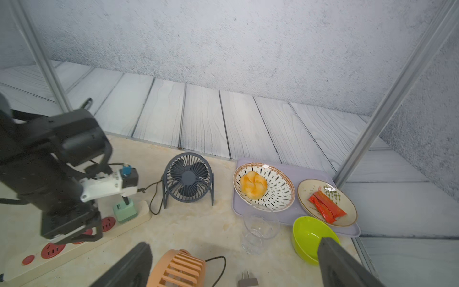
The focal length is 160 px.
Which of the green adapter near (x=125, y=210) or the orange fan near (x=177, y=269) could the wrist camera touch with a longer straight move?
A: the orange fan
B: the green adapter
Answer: B
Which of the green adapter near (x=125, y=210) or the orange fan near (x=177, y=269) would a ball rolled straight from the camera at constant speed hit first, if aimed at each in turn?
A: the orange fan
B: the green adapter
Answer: A
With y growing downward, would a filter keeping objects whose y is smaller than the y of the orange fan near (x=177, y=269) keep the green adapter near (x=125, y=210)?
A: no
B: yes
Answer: B
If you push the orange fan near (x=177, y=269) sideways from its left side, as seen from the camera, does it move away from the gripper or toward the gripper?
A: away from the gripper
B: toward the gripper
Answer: B
